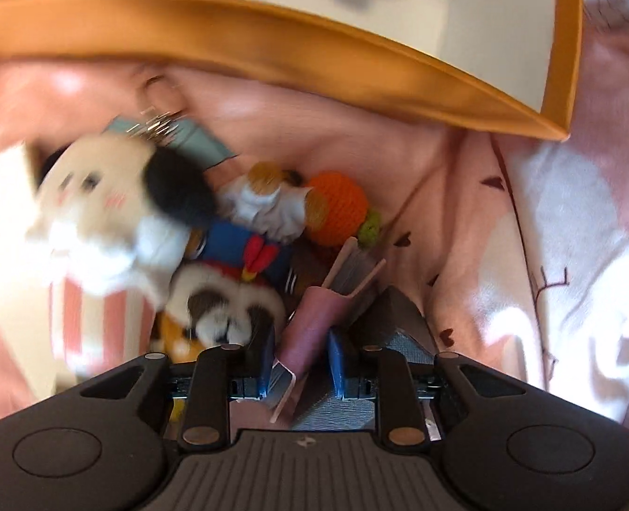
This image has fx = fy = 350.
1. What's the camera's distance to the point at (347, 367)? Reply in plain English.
Somewhere near 10.3 centimetres.
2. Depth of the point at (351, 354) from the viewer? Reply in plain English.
The point at (351, 354) sits about 10.9 centimetres away.
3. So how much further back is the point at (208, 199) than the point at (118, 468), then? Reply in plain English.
by 8.4 centimetres
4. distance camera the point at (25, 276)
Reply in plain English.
I'd say 13.4 centimetres.
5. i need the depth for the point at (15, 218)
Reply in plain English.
That's 12.6 centimetres.
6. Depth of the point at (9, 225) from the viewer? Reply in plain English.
About 12.5 centimetres.
